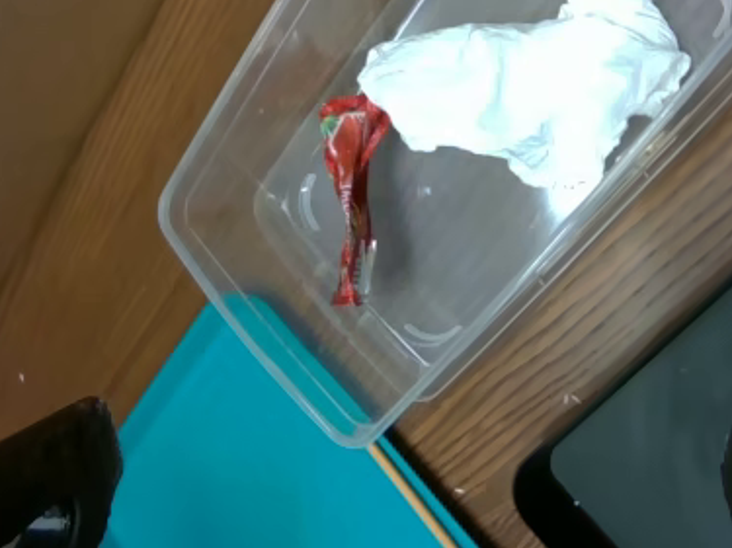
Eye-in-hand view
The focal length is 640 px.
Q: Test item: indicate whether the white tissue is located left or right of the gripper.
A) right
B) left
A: A
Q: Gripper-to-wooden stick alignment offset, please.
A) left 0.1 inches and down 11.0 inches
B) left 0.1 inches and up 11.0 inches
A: A
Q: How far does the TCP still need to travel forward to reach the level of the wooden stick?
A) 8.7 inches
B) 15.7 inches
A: A
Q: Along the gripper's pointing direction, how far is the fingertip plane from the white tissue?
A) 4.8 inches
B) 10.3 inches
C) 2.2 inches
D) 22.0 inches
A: B
